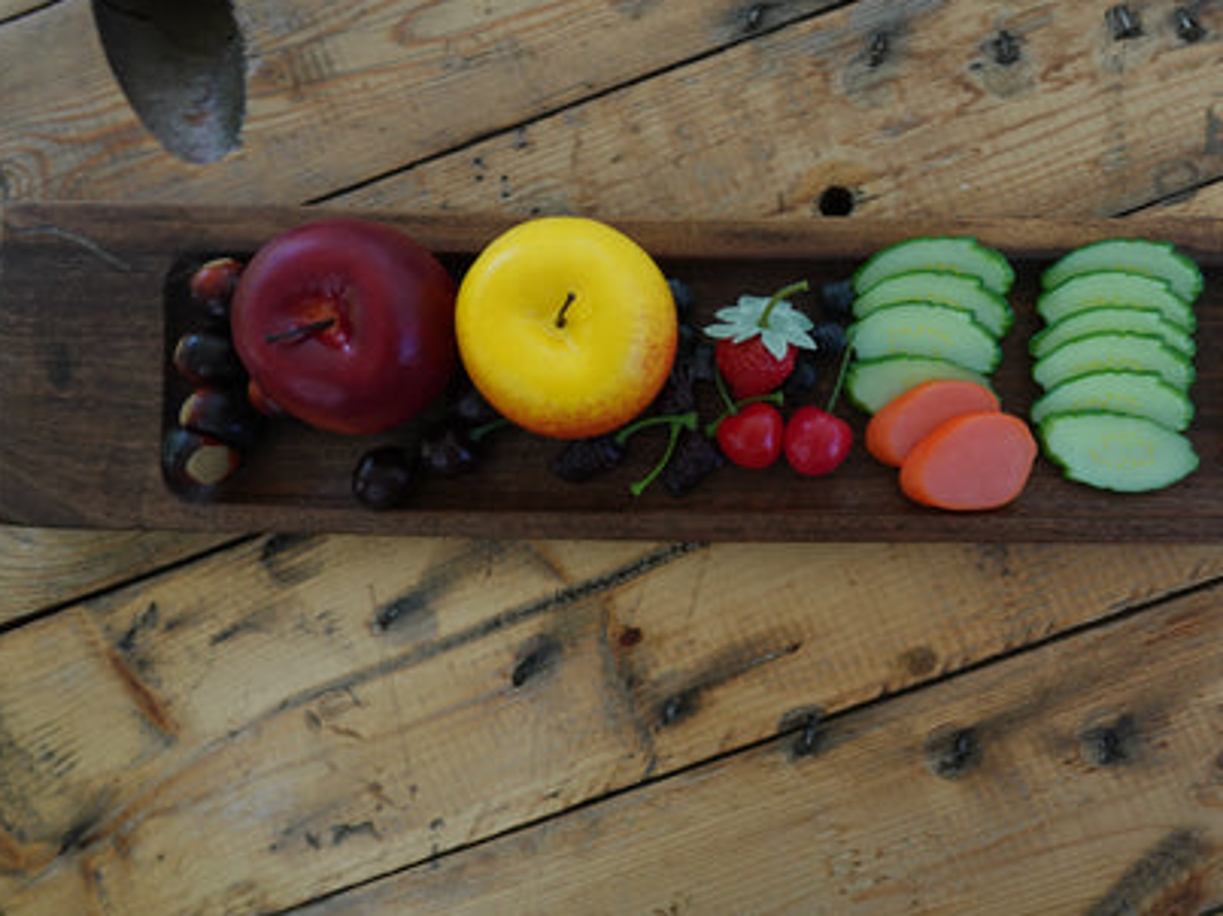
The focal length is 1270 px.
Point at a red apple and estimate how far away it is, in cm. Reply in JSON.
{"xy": [347, 326], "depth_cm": 41.0}
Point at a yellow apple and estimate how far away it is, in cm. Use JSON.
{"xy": [565, 326], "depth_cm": 40.8}
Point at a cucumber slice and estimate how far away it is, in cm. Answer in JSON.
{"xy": [939, 295], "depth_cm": 45.2}
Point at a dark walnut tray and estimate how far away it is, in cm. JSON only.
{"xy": [298, 471], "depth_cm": 46.5}
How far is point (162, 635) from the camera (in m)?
0.50
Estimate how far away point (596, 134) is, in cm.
50.0
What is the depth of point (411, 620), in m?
0.49
